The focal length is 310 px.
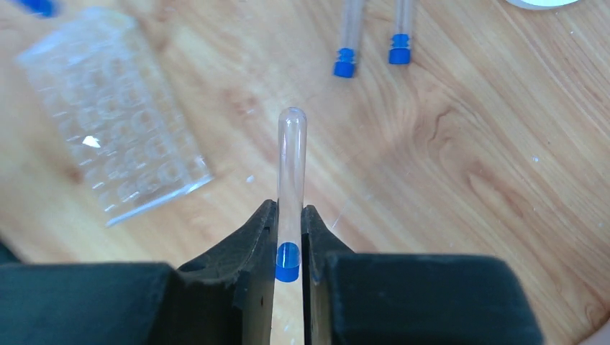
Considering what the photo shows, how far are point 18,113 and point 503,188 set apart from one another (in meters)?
0.387

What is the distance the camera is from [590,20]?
175 mm

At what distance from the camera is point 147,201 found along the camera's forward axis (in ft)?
0.849

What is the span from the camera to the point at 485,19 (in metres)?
0.184

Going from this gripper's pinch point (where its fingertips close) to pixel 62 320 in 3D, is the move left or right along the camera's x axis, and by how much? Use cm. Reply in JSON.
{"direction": "left", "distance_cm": 1.8}

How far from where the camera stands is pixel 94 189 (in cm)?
26.6

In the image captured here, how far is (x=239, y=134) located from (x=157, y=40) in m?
0.091

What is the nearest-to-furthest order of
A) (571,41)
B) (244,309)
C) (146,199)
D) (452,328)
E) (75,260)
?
(452,328)
(244,309)
(571,41)
(146,199)
(75,260)

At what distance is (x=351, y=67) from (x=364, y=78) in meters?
0.014

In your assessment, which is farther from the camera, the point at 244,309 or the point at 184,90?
the point at 184,90

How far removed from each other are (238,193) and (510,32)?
0.689 feet

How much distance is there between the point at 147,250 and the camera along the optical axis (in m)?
0.271

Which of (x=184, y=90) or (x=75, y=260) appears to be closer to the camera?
(x=184, y=90)

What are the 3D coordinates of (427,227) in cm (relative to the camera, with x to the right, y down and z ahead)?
(9.0, 4.1, 22.0)

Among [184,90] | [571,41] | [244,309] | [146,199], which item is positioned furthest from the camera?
[146,199]

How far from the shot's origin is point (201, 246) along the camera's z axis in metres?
0.260

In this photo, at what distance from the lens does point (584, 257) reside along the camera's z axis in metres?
0.205

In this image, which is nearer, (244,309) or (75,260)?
(244,309)

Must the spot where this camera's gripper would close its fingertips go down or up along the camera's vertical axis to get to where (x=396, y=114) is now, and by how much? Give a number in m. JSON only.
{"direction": "up", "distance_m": 0.056}

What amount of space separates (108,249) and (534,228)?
0.342 meters

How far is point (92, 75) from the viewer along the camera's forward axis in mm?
241

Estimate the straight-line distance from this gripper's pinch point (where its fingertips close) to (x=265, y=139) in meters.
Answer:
0.090

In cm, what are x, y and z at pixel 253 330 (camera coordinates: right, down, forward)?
(-1.2, 4.0, 7.6)

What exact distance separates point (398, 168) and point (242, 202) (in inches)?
4.75

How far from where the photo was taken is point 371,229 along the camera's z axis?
0.228 meters

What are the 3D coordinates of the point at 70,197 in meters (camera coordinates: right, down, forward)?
(-0.207, 0.024, 0.273)

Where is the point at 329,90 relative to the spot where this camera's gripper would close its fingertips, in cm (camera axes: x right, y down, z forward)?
(2.5, -7.2, 6.1)
